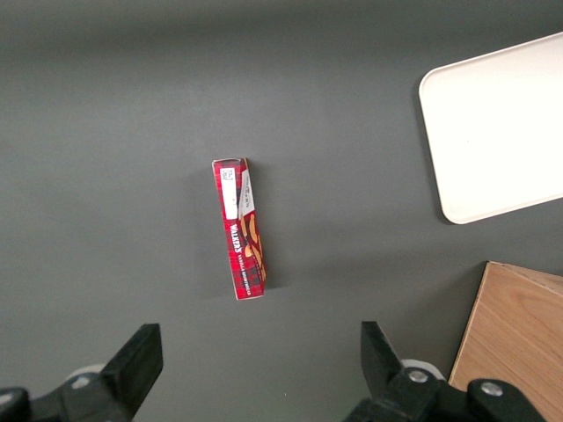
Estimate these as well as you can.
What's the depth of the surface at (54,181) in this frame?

58.4 cm

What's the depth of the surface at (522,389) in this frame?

48.7 cm

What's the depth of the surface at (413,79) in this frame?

55.9 cm

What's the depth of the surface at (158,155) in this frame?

57.7 cm

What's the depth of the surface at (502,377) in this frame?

52.4 cm

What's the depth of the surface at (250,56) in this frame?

55.3 cm

